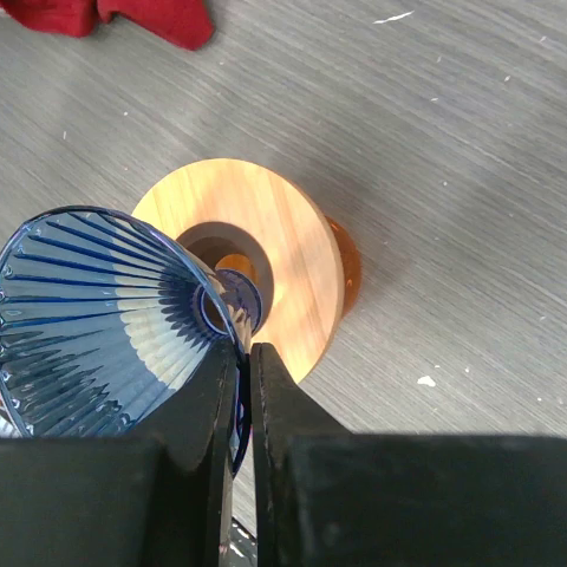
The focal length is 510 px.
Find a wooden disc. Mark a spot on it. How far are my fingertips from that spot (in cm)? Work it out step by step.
Where the fingertips would meet: pixel (242, 352), depth ≈ 14.9 cm
Wooden disc: pixel (219, 194), depth ≈ 24.0 cm
Forward = object depth - fingertip depth = 24.0 - 14.9 = 9.1 cm
Right of the fingertips ≈ -1.3 cm
Down from the fingertips ≈ -6.3 cm
Distance = √(forward² + right² + down²) = √(9.1² + (-1.3)² + (-6.3)²) = 11.1 cm
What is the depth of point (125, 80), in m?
0.422
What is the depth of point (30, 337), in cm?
16.8
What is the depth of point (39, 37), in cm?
45.6
